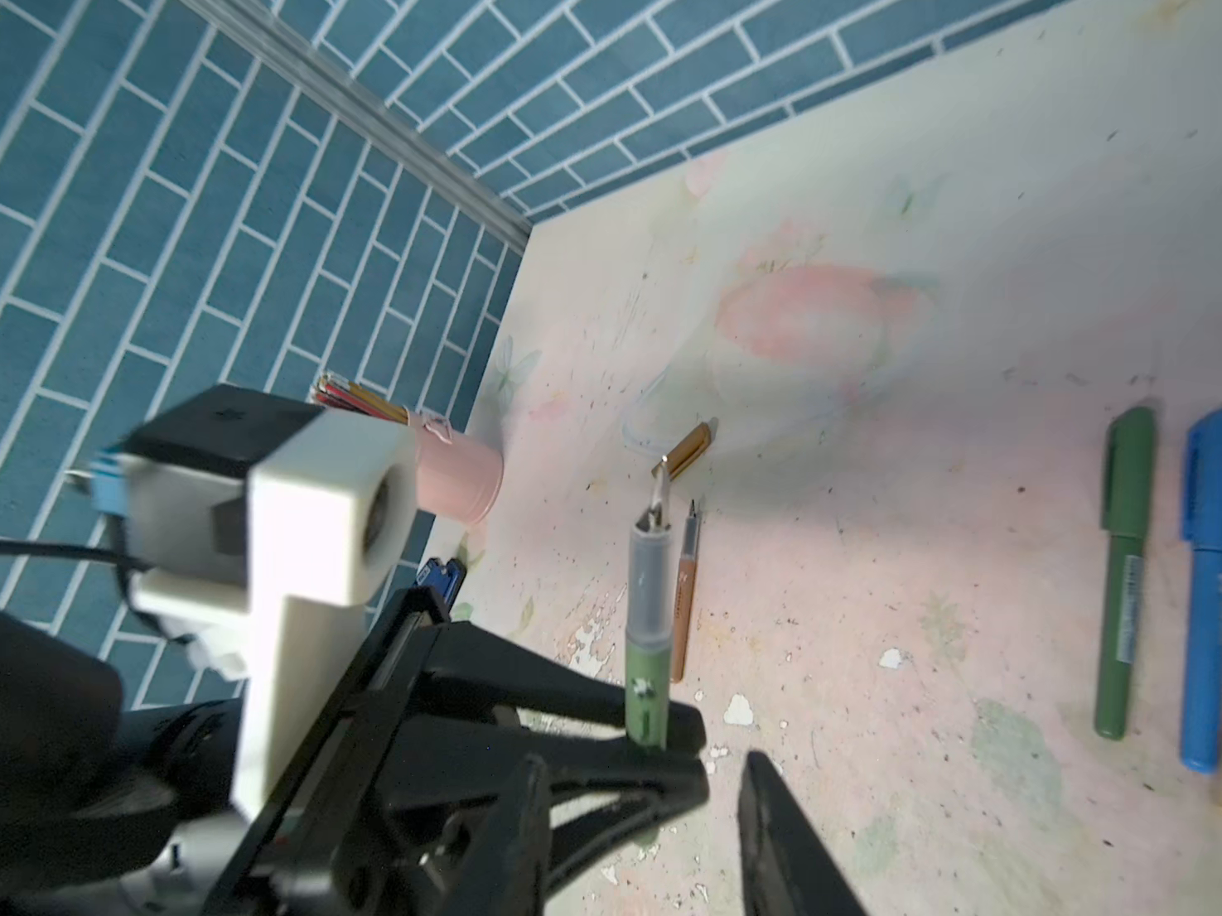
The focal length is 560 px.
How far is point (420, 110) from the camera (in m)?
0.655
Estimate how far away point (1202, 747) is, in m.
0.215
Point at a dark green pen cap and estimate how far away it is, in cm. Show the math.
Location: (1131, 436)
Opposite edges: (1122, 535), (1134, 407)
Size in the image = sqrt((1134 - 1122)^2 + (535 - 407)^2) = 129 px
Actual size ≈ 5.6 cm
Distance = focal length * actual size / size in the image = 560 * 5.6 / 129 = 24.3 cm
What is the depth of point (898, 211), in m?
0.387
